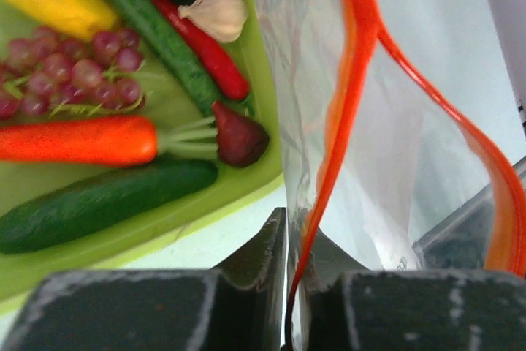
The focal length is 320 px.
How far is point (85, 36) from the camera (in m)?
0.24
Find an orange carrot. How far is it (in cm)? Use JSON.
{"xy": [112, 140], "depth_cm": 24.6}
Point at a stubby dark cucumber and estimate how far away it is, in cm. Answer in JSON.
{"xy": [107, 197], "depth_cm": 24.1}
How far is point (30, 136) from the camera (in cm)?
23.5
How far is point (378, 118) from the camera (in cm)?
40.7
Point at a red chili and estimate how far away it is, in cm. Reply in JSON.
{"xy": [215, 58], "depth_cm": 28.6}
